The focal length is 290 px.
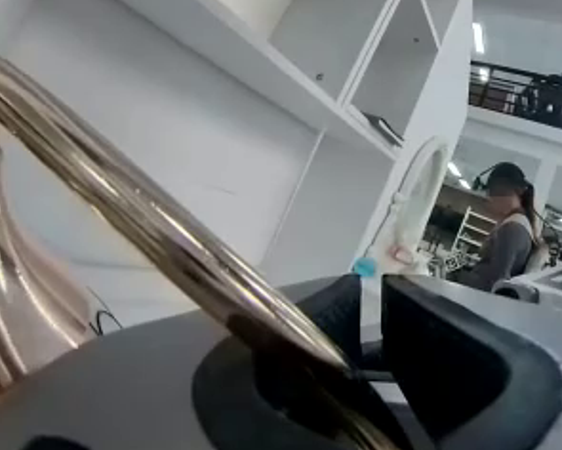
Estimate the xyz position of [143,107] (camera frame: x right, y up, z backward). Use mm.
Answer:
(-239, 179, -464)

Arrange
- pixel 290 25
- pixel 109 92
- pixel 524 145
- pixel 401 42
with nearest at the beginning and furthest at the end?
pixel 109 92
pixel 290 25
pixel 401 42
pixel 524 145

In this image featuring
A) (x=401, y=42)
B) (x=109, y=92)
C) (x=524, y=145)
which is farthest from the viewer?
(x=524, y=145)

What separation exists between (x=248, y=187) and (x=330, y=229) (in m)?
0.23

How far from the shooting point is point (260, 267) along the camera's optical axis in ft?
2.88

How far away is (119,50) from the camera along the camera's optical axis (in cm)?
38.8

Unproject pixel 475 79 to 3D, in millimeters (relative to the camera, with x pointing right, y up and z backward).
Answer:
(2978, 2181, -3369)

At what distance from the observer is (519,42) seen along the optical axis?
304.0 centimetres

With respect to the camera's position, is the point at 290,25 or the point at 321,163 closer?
the point at 290,25

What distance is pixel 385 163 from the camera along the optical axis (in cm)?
65.8

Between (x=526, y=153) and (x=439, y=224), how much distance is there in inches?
82.42

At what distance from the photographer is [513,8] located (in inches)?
108.47

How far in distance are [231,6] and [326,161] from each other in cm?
45.1

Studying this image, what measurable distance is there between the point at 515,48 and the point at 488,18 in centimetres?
76.0

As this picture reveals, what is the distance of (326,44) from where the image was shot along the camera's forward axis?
1.405 feet

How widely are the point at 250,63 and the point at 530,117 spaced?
4.54 meters

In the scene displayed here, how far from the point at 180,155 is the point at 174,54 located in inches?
7.30

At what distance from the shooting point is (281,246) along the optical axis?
847 millimetres

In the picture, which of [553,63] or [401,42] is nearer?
[401,42]

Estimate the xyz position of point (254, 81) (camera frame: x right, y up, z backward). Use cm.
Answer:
(-5.8, 24.5, -47.4)

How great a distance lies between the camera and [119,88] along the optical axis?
422 millimetres

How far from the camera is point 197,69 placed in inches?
19.06
